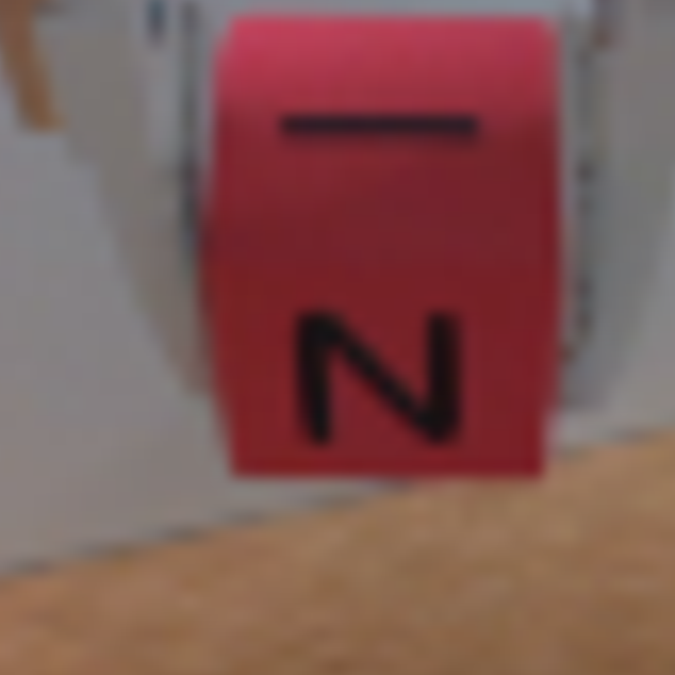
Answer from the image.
**How far from the camera would you say the surface at (x=666, y=666) is (mm)? Digits only.**
362

**Quick one: depth of the surface at (x=650, y=485) (mm)? Digits only.**
399

**distance from camera to the surface at (x=633, y=403) (mm)? Digits only.**
401

**What's the range from the camera to the surface at (x=633, y=600) (mm)? Digits only.**
374

**Please tell me the depth of the surface at (x=650, y=386) as seen from the camera. [mm] Digits only.**
397

**How far is it from the surface at (x=633, y=403) over to the surface at (x=666, y=666) (mm)? Digits only.**
66

**Camera-to-surface at (x=205, y=452) range (mm)? Digits only.**
362

**Estimate depth: the surface at (x=518, y=650). [mm] Digits only.**
363

